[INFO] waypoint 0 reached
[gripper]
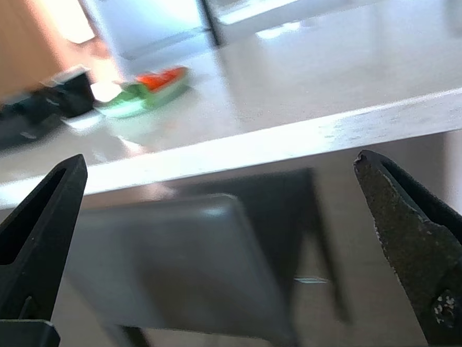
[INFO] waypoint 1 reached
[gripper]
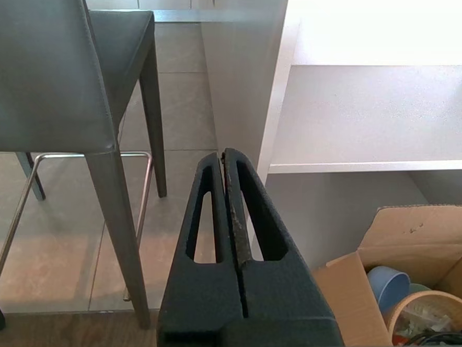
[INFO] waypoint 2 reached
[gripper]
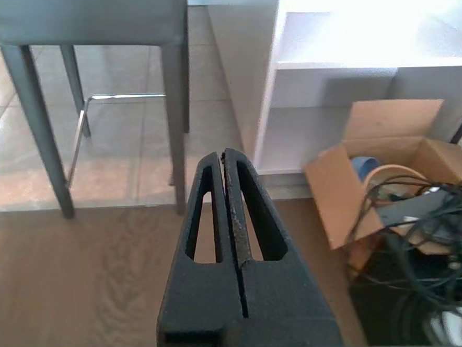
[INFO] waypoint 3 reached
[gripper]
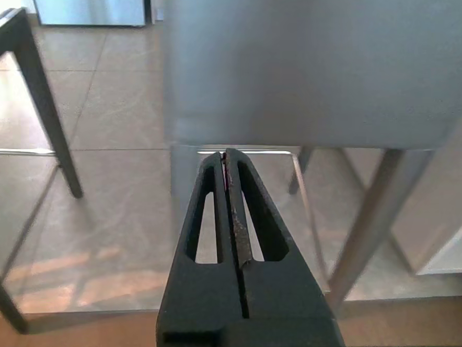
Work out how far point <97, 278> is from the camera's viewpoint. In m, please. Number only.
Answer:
0.87
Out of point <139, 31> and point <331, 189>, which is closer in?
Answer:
point <331, 189>
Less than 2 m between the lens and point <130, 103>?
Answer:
yes
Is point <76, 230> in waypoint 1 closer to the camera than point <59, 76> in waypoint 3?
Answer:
yes
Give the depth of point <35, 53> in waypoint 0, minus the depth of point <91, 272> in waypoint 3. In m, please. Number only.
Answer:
2.14
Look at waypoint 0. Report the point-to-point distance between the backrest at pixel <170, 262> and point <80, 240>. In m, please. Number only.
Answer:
0.15
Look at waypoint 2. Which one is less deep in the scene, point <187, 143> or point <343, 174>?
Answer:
point <343, 174>
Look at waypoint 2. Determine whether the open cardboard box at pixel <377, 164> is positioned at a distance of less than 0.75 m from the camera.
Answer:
no
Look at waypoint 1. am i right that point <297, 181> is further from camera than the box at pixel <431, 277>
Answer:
yes
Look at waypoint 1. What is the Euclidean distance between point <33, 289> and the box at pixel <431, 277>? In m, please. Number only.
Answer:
1.01
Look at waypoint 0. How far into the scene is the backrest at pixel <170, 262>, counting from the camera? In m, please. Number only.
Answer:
0.46
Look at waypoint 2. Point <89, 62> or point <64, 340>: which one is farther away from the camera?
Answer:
point <89, 62>
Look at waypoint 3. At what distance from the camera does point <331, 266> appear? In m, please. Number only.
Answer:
0.99
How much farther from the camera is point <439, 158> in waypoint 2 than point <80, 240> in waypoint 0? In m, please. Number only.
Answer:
0.49
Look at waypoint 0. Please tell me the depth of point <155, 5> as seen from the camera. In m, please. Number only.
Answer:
2.02
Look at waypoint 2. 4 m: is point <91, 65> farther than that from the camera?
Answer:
no
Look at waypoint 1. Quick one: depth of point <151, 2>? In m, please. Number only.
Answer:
2.07
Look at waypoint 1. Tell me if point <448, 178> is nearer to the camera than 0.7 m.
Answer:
no
